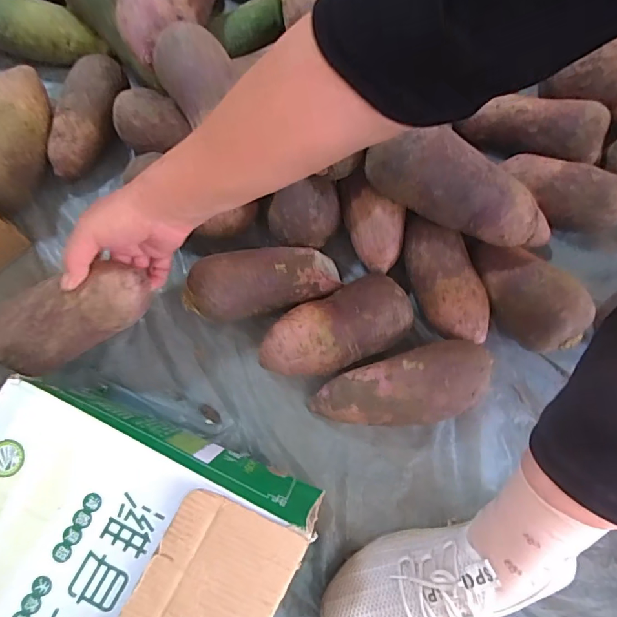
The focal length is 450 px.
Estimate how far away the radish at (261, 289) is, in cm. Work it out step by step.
Edges: (183, 294), (337, 269)
Real span ≈ 15.8 cm
Span in pixels = √((337 − 183)² + (294 − 269)²) = 156 px
Depth = focal length × real span / span in pixels = 450 × 15.8 / 156 = 45.6 cm
